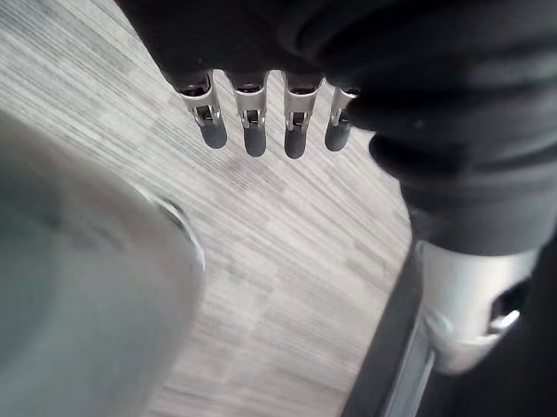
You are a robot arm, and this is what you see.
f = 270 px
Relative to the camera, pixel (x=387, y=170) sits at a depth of 3 inches.
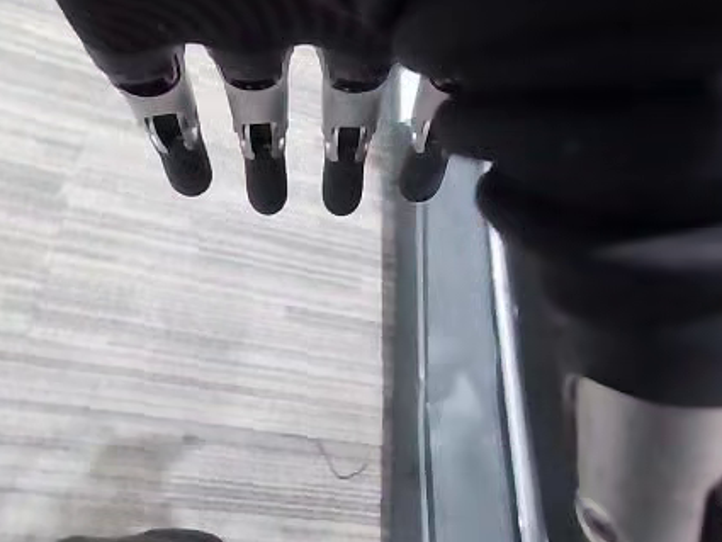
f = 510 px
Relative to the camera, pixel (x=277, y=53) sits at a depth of 4 inches.
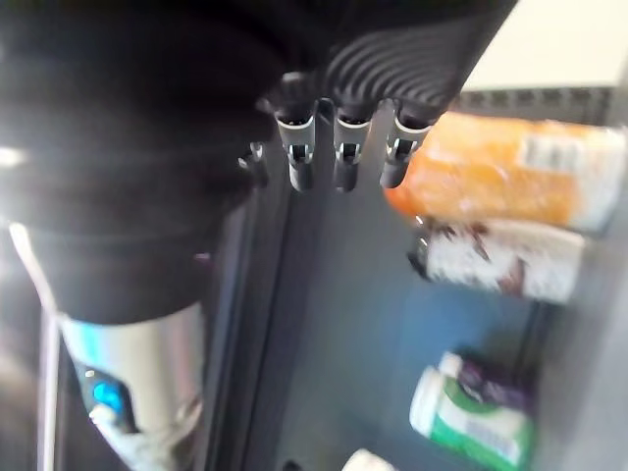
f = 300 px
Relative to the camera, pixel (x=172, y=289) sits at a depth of 3 inches.
